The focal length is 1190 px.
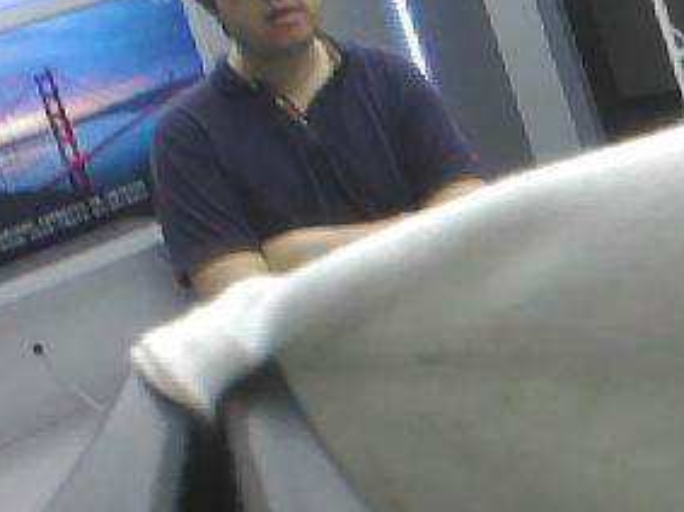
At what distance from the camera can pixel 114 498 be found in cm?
8.9

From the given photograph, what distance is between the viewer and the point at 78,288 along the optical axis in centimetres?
546.0

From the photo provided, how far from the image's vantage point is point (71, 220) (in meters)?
5.501

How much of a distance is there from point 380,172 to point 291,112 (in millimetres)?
147

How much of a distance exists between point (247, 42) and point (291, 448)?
1.513m

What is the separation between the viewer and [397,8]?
5948 millimetres

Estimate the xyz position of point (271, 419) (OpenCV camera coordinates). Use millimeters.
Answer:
(-6, 14, 102)

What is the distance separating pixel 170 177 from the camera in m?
1.601

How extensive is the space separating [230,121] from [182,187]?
0.114m

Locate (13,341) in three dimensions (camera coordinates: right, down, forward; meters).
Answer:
(-1.471, 0.391, 5.309)

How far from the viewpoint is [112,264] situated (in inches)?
218.36

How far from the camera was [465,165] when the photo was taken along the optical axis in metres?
1.634

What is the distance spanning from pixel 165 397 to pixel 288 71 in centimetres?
152.6

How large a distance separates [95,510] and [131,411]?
1.6 cm

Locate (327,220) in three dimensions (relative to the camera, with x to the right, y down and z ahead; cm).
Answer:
(-1.9, -4.7, 161.6)

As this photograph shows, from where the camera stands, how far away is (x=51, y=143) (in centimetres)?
549.0

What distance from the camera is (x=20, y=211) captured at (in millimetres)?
5402
